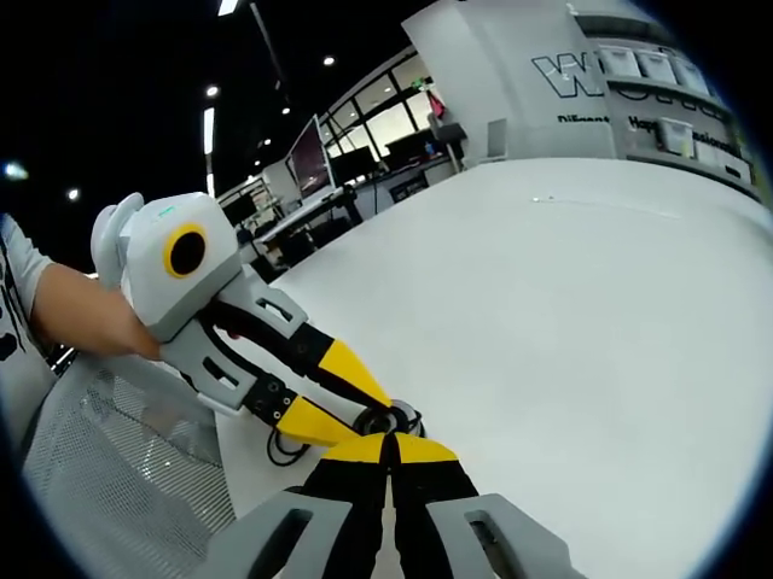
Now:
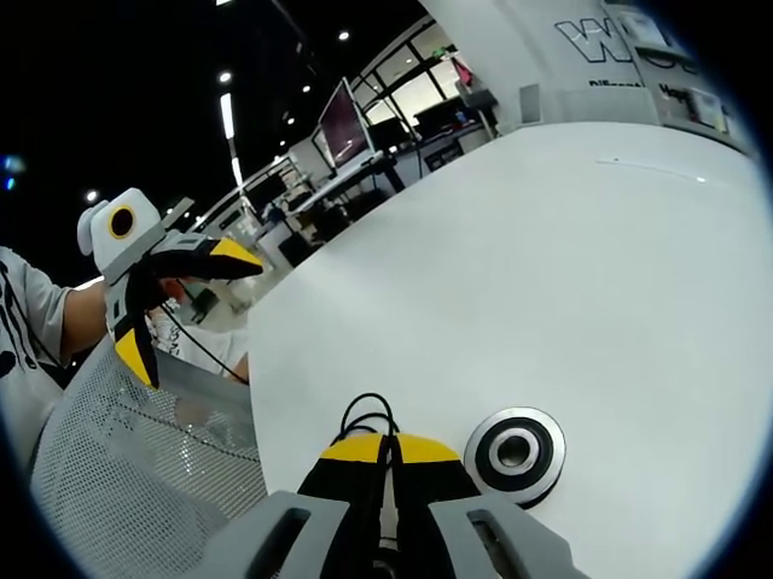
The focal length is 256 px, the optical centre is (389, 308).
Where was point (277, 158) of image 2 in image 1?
[250, 178]
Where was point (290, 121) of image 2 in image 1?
[267, 141]
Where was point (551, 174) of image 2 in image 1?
[486, 214]
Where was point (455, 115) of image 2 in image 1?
[424, 147]
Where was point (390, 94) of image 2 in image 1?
[365, 122]
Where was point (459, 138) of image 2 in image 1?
[425, 170]
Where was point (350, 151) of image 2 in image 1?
[313, 186]
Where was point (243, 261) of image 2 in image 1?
moved
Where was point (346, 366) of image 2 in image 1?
[289, 375]
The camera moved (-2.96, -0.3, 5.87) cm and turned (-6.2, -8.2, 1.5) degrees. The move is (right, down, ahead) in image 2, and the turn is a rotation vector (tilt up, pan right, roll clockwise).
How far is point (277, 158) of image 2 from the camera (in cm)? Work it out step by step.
In image 1: (250, 178)
Lens distortion: too large to triangulate
Estimated depth ~ 415.2 cm
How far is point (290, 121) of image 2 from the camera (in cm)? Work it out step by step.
In image 1: (267, 141)
Lens distortion: too large to triangulate
Estimated depth ~ 334.5 cm
